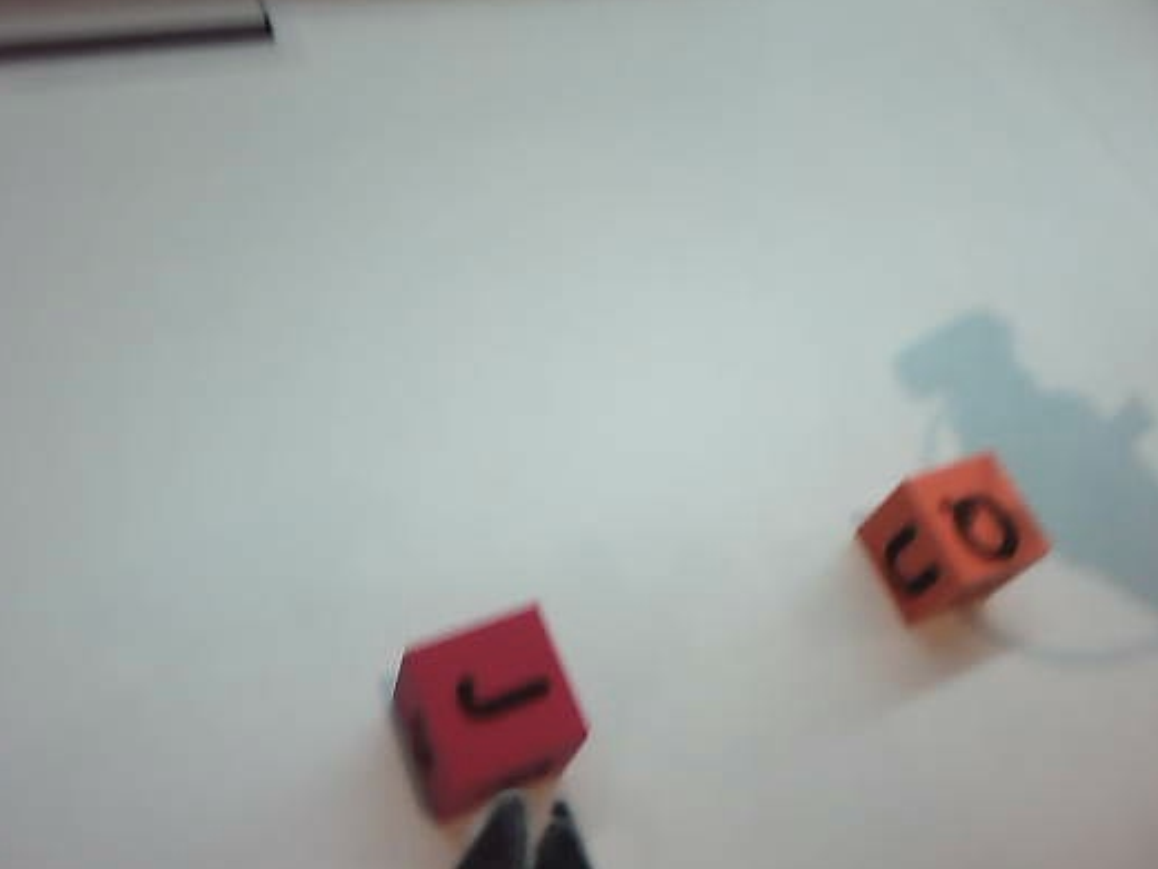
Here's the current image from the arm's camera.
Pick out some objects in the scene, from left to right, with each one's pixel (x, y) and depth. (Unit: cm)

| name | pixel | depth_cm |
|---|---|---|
| red letter cube | [483, 710] | 35.1 |
| red letter cube | [952, 534] | 44.3 |

